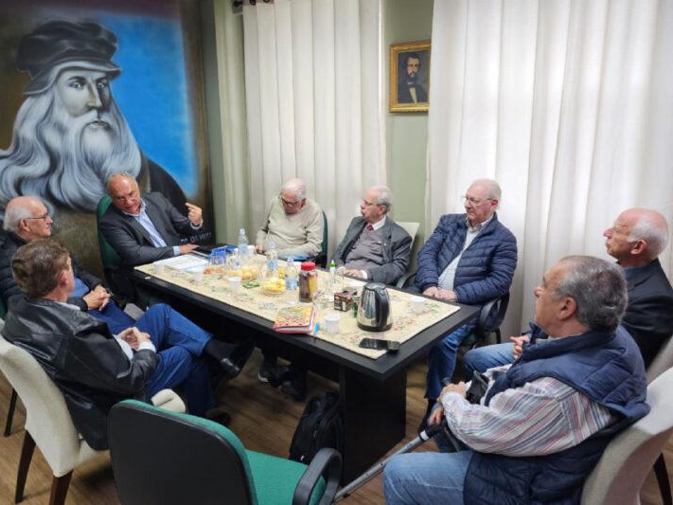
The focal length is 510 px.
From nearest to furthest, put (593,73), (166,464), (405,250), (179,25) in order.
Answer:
(166,464), (593,73), (405,250), (179,25)

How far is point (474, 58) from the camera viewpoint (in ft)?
9.54

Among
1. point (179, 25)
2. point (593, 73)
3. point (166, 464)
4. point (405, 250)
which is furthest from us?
point (179, 25)

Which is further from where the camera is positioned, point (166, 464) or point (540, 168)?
point (540, 168)

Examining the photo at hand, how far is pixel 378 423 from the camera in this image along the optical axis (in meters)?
2.33

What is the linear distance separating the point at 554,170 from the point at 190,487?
2.36 meters

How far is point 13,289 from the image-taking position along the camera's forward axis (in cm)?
248

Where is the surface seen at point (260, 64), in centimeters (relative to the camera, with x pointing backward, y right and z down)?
(-396, -59, -146)

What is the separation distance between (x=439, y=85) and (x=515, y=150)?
2.00 feet

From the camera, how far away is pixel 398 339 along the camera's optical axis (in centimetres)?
196

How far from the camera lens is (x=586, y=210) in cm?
264

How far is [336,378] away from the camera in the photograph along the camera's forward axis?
8.56 ft

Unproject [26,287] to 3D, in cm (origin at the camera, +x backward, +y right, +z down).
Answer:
(-173, -107, 12)

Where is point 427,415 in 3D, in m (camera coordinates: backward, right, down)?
(-2.50, 0.44, 0.80)

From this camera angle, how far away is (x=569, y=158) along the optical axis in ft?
8.68

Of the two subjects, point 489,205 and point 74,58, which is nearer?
point 489,205

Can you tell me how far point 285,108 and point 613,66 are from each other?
2252 millimetres

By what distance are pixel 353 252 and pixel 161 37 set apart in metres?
2.38

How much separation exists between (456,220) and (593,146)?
0.80m

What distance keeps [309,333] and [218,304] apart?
567 millimetres

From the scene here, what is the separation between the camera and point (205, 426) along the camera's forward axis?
104 centimetres

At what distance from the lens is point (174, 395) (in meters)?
2.03

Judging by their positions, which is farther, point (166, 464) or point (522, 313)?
point (522, 313)
